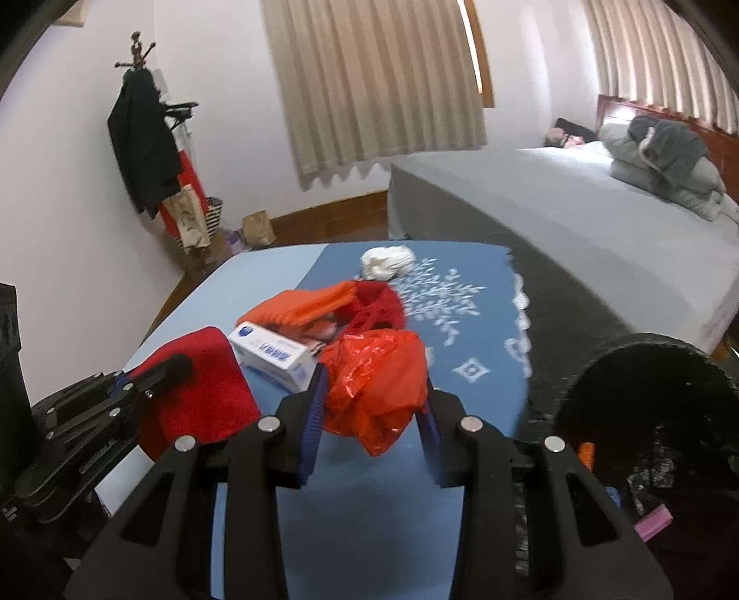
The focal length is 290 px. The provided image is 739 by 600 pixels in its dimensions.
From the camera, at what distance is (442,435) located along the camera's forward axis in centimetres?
7.4

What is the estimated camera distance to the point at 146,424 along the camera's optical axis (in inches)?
4.81

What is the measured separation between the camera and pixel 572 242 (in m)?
0.500

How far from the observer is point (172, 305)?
135.0 cm

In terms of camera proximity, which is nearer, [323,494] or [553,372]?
[323,494]

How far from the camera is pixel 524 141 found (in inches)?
80.90

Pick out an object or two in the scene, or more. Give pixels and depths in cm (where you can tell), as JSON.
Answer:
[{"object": "crumpled red plastic bag", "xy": [370, 365], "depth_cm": 9.7}, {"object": "cloth", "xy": [199, 383], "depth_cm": 15.7}, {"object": "black bin", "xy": [647, 416]}]

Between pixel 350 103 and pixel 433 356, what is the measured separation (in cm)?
202.8

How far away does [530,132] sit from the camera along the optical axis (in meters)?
2.013

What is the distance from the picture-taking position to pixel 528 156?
4.298 ft

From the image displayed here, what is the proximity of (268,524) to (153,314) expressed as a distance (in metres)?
1.630

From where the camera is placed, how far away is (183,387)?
147mm

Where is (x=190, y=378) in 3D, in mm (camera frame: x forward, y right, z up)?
(151, -117, -48)

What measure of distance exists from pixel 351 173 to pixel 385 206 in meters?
0.381

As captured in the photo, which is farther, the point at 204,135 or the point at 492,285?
the point at 204,135

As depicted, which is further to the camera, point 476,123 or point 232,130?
point 476,123

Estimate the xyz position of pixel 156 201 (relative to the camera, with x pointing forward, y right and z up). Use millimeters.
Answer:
(992, -1020, 483)

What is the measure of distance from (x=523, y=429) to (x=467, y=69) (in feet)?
8.085
